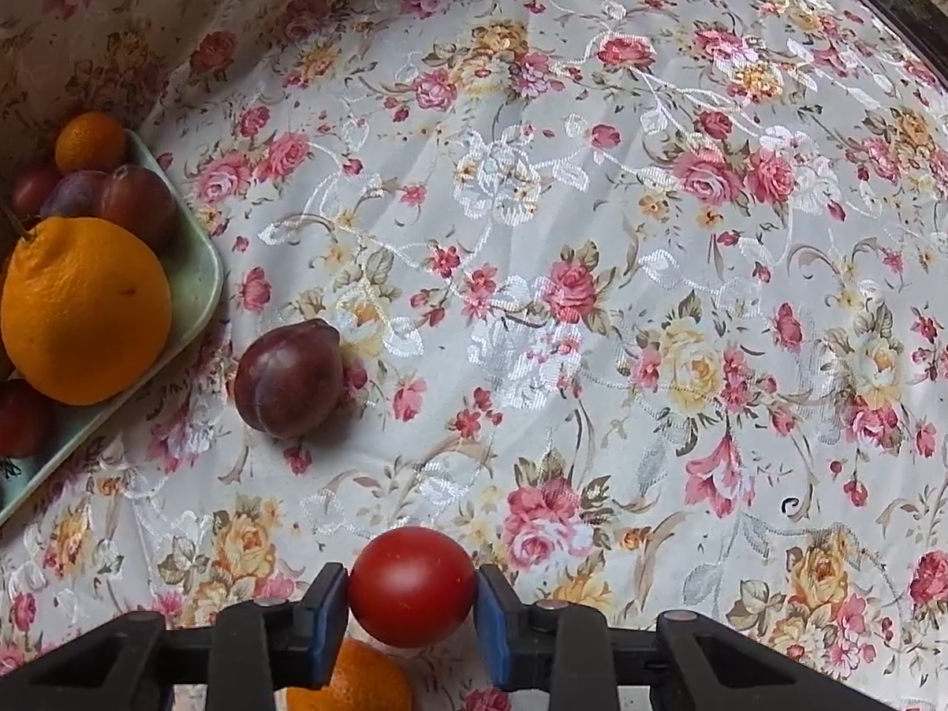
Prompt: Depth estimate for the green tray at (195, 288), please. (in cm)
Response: The green tray at (195, 288) sits about 22.4 centimeters away.

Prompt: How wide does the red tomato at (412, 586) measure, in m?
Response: Something like 0.029 meters.

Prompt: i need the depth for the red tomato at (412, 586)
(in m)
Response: The camera is 0.127 meters from the red tomato at (412, 586).

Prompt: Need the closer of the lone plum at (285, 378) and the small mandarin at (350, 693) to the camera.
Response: I'd say the small mandarin.

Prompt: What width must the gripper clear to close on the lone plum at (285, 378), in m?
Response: I'd put it at 0.037 meters.

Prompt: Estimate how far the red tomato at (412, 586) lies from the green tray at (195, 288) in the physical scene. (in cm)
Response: About 16.2 centimeters apart.

